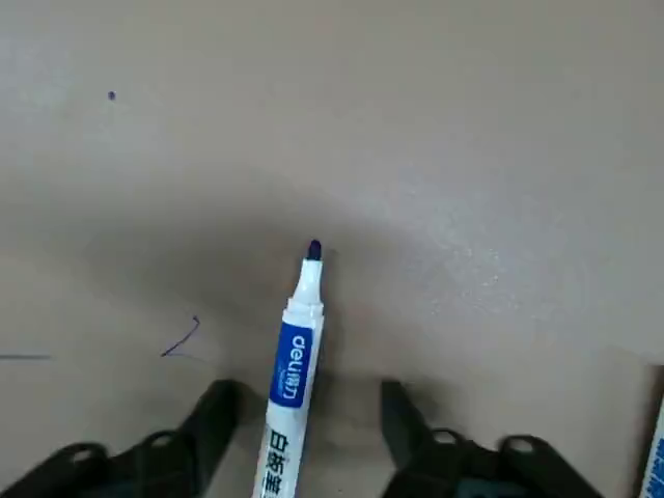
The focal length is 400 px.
Say whether the spot at pixel 471,113 is located less than 8.6 inches from the camera that shot this.

yes

Say whether the spot at pixel 71,185 is located less than 5 inches from the camera that shot this.

no

Say whether the spot at pixel 371,203 is located less than 9 inches from the camera that shot this.

yes

Say whether the spot at pixel 564,147 is located less than 3.3 inches from the camera that shot this.

no

Say whether the marker at 293,363 is located less than 8 inches from the camera that shot this.

yes

Say whether the spot at pixel 384,148 is located less than 3.8 inches from the camera that shot this.

no

What's the z-distance of the spot at pixel 452,99 from the camera? A rough figure will do.

6 inches

How far does the spot at pixel 247,108 lie from the point of view of this shot? A rough figure will do.

6 inches

